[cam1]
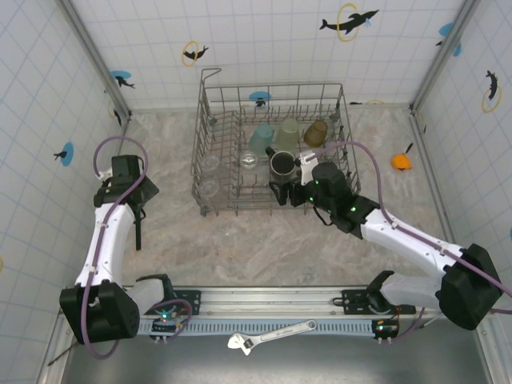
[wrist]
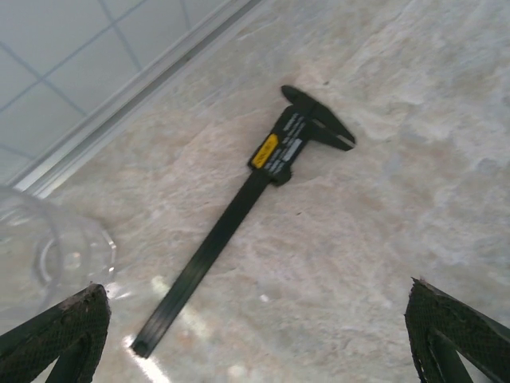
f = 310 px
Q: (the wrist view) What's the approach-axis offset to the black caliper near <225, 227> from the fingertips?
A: 13.1 cm.
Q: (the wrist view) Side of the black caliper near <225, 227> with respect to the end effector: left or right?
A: Left, no doubt.
